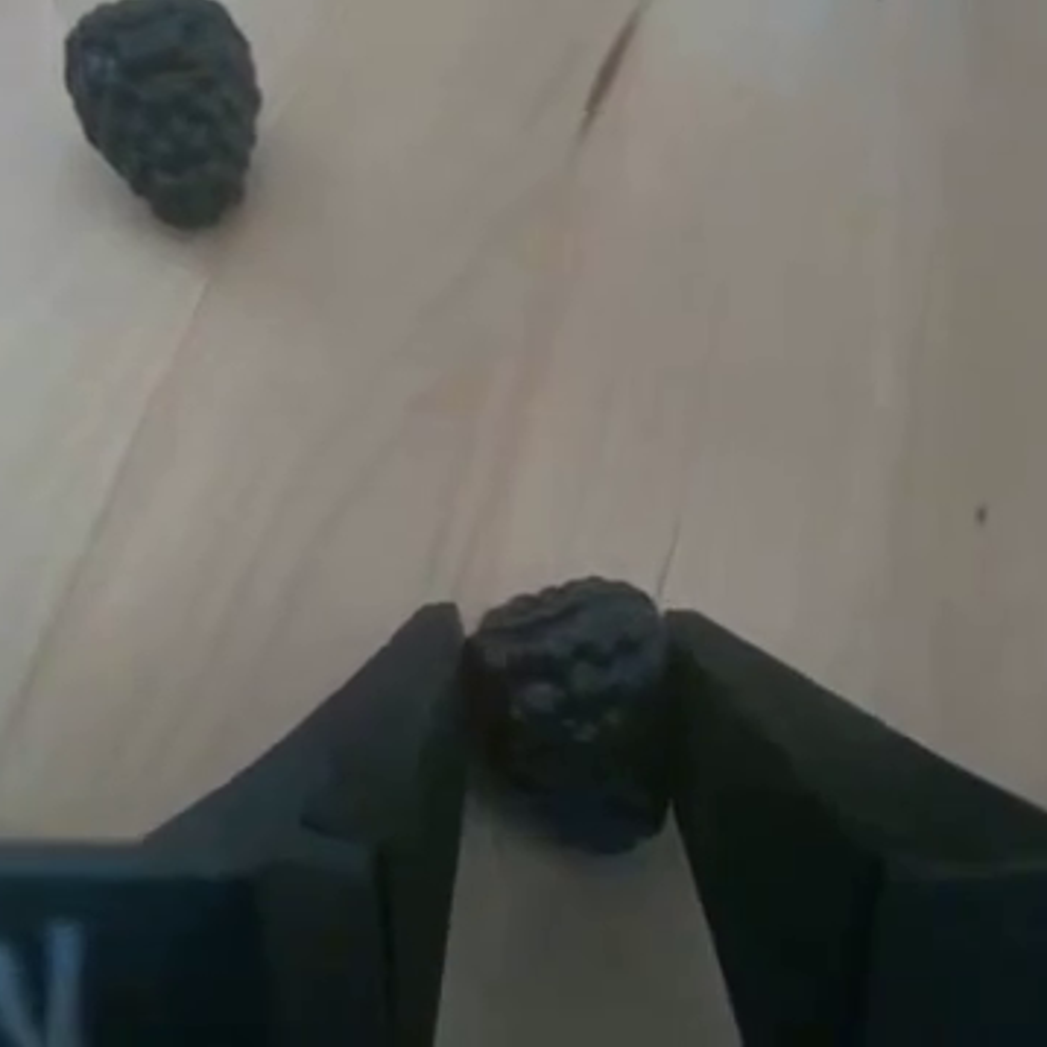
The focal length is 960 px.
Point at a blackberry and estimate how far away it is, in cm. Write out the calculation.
Position in the image: (156, 54)
Edge pixels: (77, 111), (255, 111)
Apparent size = 255 - 77 = 178 px
Physical size ~ 2.0 cm
Distance = focal length * physical size / apparent size = 960 * 2.0 / 178 = 10.8 cm
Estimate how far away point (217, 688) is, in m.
0.099
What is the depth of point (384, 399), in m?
0.111
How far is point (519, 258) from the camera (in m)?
0.120
